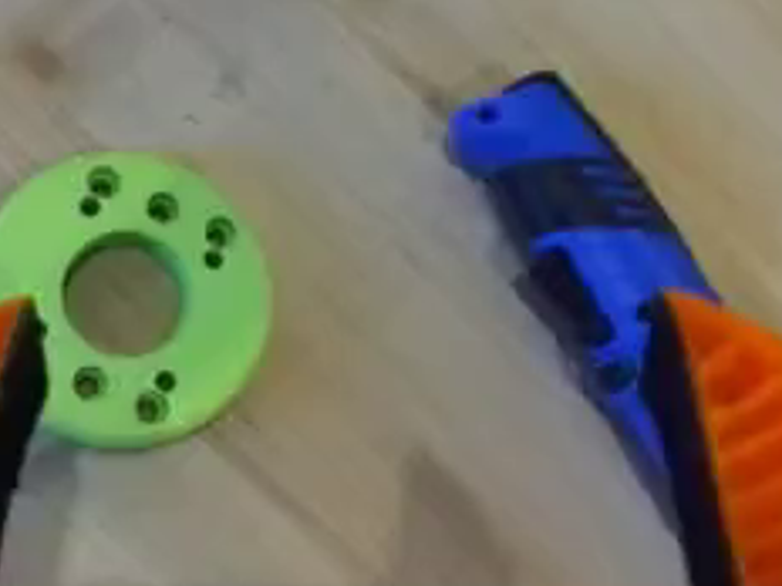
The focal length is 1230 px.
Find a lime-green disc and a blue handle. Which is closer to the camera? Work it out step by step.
Lime-green disc: pixel (129, 402), depth ≈ 35.8 cm
Blue handle: pixel (588, 223), depth ≈ 39.4 cm
Depths: 35.8 < 39.4
Closer: lime-green disc
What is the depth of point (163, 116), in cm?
40.0
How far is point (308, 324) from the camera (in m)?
0.400
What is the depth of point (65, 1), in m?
0.399
